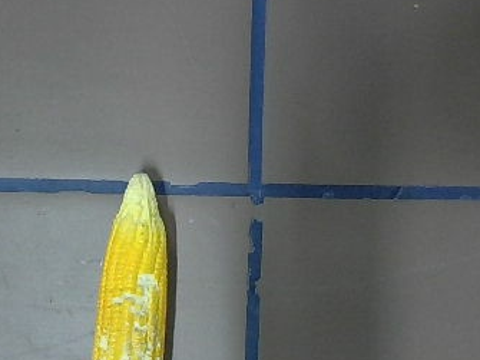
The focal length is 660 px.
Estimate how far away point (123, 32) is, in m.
0.469
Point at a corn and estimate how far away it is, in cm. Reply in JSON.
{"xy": [128, 359], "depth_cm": 45.2}
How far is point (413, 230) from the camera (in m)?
0.485
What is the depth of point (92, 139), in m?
0.480
